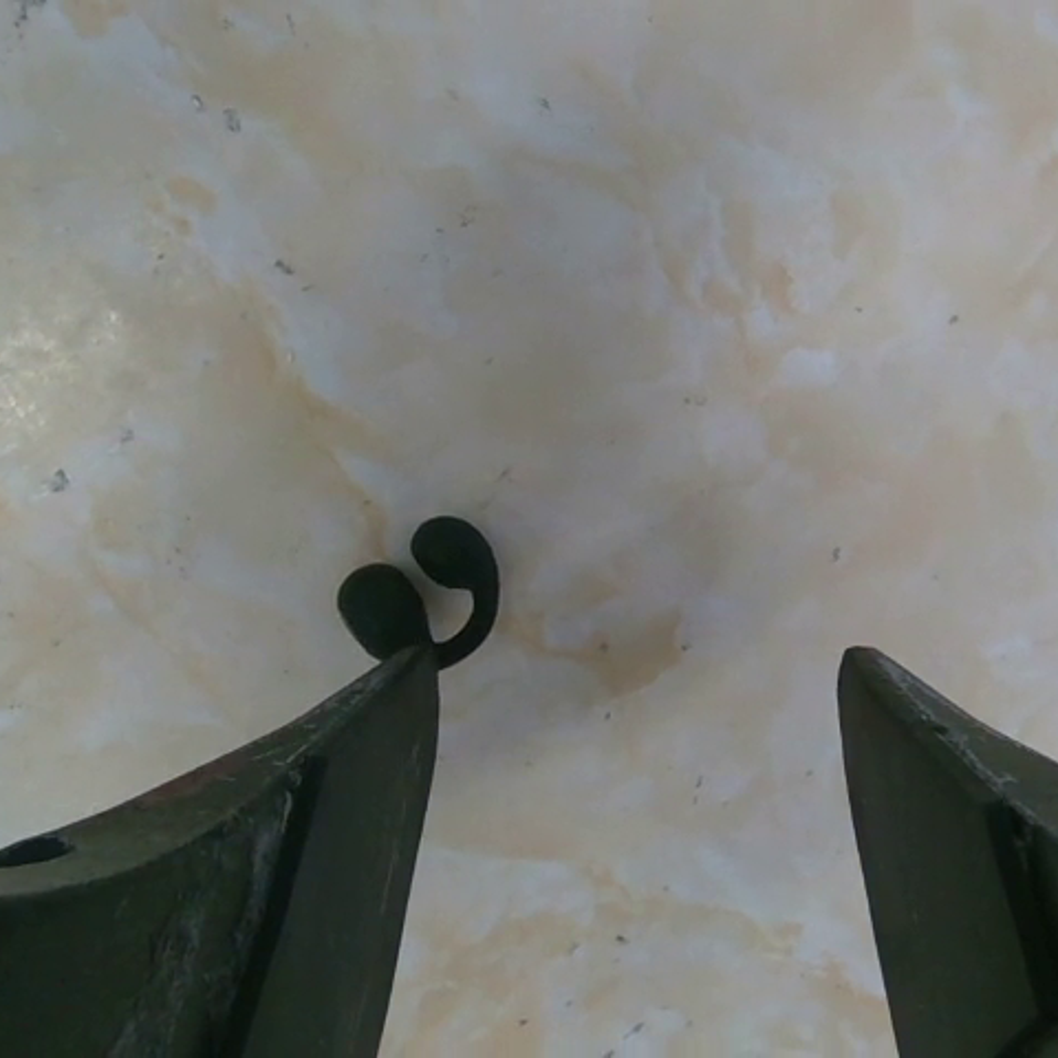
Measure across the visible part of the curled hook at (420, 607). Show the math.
Physical size ≈ 2.7 cm
Opposite edges: (362, 647), (494, 558)
Size in pixels = sqrt((494 - 362)^2 + (647 - 558)^2) = 159 px
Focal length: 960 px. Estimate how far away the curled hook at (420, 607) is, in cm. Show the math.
Depth = focal length * physical size / size in pixels = 960 * 2.7 / 159 = 16.3 cm
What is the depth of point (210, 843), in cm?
7.5
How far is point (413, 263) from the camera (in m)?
0.16
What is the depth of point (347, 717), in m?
0.11
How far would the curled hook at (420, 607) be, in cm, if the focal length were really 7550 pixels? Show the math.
Depth = focal length * physical size / size in pixels = 7550 * 2.7 / 159 = 128.2 cm
